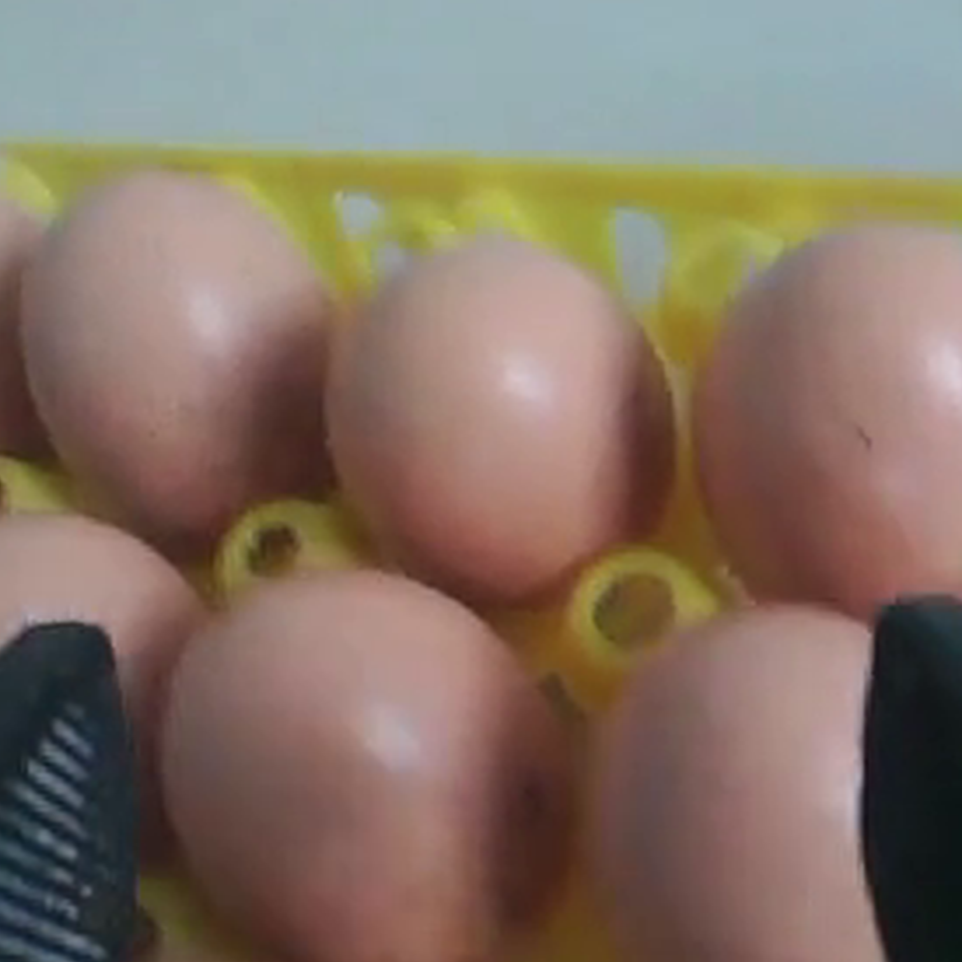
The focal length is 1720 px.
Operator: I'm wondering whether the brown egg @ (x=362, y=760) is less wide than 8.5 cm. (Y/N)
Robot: Y
